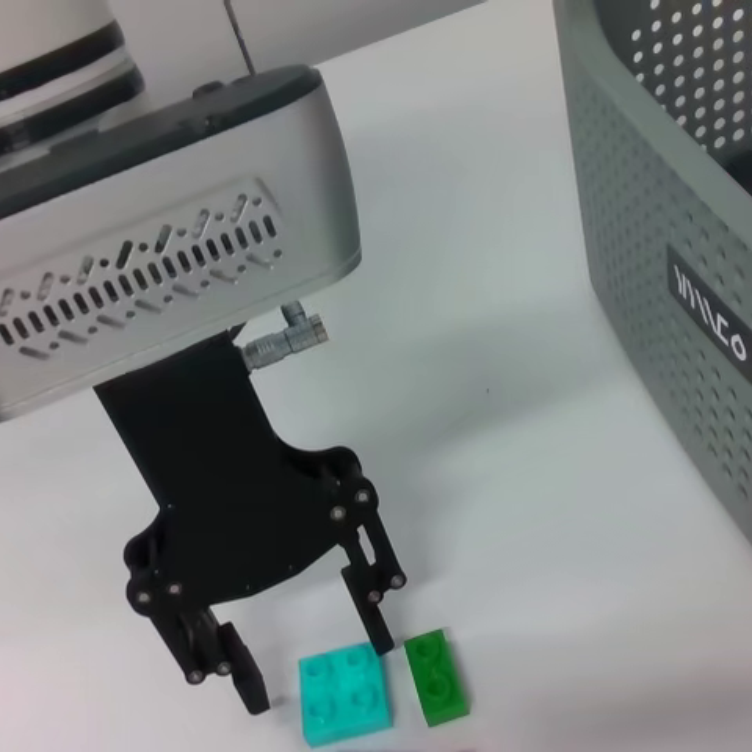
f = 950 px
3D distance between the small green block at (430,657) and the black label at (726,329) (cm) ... 16
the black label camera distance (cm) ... 30
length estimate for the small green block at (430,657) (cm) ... 3
